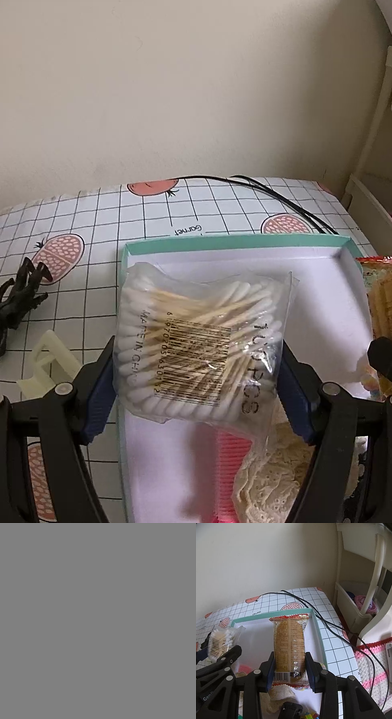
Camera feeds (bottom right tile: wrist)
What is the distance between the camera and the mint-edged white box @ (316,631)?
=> 204 millimetres.
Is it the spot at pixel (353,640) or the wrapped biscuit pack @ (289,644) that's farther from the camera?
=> The spot at pixel (353,640).
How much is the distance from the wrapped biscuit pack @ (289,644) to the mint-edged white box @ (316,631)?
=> 112 millimetres.
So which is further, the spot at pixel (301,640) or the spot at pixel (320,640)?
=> The spot at pixel (320,640).
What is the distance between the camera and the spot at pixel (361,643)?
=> 168 millimetres.
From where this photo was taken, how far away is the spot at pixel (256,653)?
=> 193 millimetres.
